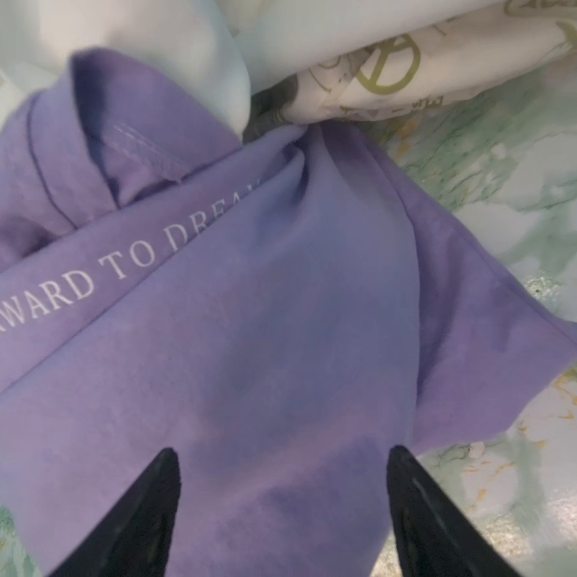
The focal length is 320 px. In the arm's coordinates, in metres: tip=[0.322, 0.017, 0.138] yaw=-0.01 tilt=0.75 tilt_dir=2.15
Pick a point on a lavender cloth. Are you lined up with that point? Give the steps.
Lavender cloth: pixel (246, 305)
Spot straight below the gripper: (310, 434)
Error right in the picture ≈ -0.012 m
Error up in the picture ≈ 0.044 m
Picture right, in the arm's axes = (cos(yaw), sin(yaw)) = (cos(-0.01), sin(-0.01)) = (1.000, -0.010)
Picture up, in the arm's axes = (-sin(yaw), cos(yaw)) = (0.010, 1.000)
Move = error right × picture right + error up × picture up = -0.012 × (1.000, -0.010) + 0.044 × (0.010, 1.000) = (-0.012, 0.044) m
Goal = tip + move = (0.322, 0.017) + (-0.012, 0.044) = (0.310, 0.061) m
Distance to move = √((-0.012)² + 0.044²) = 0.046 m
Lined up (within 0.02 m)? 0.046 ≥ 0.02, so no
